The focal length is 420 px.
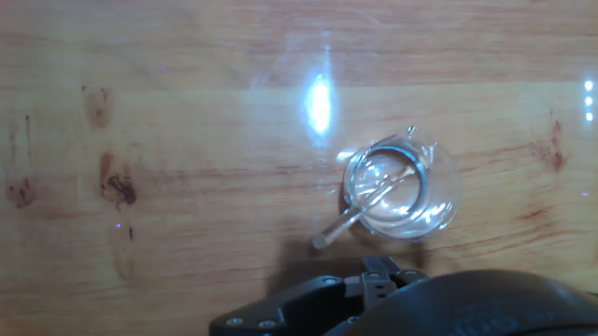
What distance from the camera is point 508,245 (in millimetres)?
437

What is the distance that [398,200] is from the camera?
0.428 metres

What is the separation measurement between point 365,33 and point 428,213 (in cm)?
19.4

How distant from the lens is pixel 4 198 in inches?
17.27

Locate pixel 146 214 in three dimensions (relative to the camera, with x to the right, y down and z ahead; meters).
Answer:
(-0.164, 0.046, 0.438)

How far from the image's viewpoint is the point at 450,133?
436 millimetres

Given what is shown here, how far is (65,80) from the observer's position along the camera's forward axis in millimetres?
436

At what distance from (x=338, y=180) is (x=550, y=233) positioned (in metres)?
0.225

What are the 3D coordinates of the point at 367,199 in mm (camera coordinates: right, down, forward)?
(64, 30, 430)

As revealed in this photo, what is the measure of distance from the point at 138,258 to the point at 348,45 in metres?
0.308

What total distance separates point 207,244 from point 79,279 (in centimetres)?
13.8

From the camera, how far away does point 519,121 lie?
43.5 cm

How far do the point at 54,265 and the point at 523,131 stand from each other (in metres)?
0.503

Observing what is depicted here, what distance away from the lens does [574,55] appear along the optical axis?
434 mm

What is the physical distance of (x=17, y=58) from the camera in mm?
436

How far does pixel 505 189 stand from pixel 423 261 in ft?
0.365

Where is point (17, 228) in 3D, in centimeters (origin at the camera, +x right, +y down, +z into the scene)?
(-29.8, 6.1, 43.9)

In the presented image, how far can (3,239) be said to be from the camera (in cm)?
43.9
